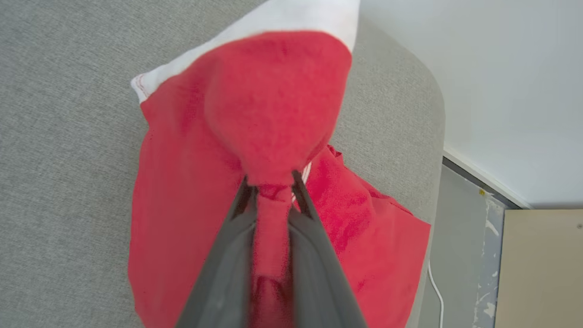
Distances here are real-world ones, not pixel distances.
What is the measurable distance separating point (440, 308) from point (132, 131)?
88.7cm

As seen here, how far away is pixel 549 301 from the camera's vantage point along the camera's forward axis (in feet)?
2.691

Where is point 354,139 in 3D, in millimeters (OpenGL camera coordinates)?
(69, 28, -317)

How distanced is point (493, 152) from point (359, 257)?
0.693 metres

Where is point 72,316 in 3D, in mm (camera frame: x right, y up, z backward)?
(-147, -102, -182)

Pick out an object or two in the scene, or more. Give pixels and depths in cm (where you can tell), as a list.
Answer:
- garment (180, 181)
- white cable (439, 299)
- beige panel (577, 281): 78.5 cm
- grey floor (461, 264): 86.0 cm

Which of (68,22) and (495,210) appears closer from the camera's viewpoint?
(68,22)

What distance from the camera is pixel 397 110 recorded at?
0.369m

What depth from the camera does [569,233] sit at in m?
0.842

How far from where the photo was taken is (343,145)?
0.306 metres

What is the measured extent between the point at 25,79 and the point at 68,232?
105 mm

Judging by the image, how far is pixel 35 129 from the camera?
179mm

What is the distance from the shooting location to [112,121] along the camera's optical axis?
7.91 inches

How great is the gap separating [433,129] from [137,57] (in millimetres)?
375

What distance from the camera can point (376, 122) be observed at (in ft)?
1.124

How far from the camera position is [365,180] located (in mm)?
316

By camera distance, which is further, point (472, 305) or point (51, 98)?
point (472, 305)

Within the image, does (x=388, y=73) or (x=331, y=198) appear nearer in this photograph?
(x=331, y=198)
